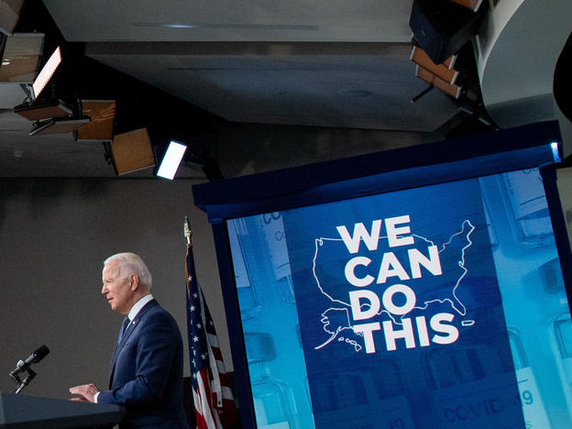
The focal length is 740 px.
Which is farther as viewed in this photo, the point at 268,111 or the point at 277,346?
the point at 268,111

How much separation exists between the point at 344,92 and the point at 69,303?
3.86 metres

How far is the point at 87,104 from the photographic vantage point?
5.82 m

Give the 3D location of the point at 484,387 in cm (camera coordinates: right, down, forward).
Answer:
(56, 49, 208)

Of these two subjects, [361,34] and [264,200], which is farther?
[361,34]

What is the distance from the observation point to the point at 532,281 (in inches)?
82.9

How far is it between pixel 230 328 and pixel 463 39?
2736mm

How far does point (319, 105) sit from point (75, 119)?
2.36m

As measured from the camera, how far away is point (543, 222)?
2111 millimetres

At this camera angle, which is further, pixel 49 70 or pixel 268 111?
pixel 268 111

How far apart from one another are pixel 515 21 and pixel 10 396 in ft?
9.92

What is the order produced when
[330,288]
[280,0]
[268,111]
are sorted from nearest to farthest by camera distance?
[330,288]
[280,0]
[268,111]

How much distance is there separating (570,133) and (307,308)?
170 inches

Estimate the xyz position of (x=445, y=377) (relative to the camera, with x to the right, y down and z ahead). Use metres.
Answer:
(0.45, 0.46, 2.09)

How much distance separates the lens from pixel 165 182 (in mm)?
8307

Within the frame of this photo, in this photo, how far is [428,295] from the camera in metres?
2.13

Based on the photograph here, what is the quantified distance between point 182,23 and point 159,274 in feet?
12.0

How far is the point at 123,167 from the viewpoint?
264 inches

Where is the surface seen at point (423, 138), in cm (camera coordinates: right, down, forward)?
(136, -74, 729)

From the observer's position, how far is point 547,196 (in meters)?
2.12

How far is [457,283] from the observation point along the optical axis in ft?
7.01

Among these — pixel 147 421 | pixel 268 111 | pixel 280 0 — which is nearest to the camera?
pixel 147 421

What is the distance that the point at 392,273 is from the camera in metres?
2.15
